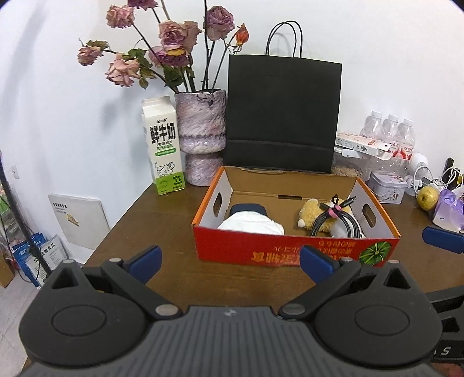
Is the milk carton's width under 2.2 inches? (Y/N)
N.
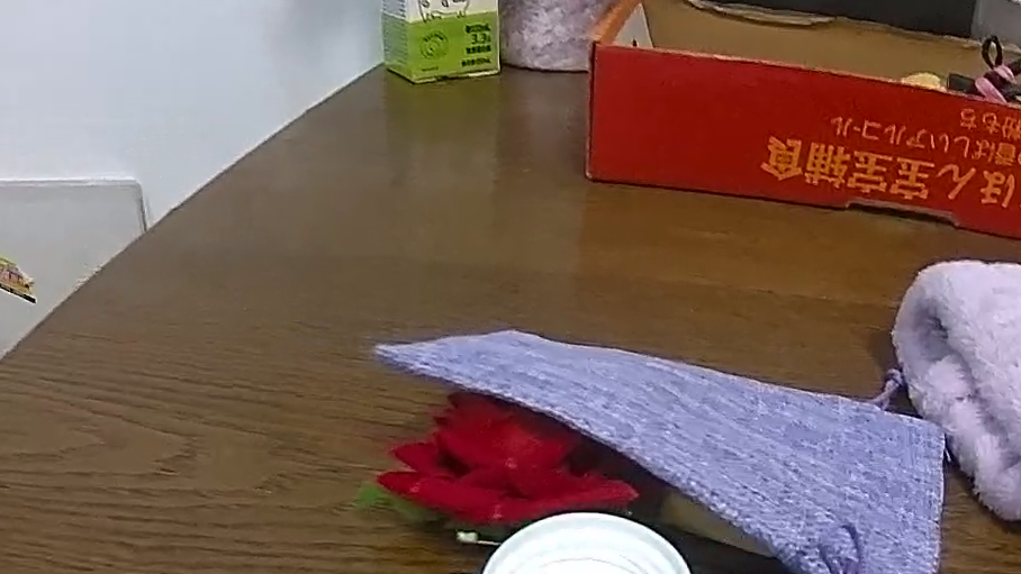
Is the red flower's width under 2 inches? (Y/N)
Y.
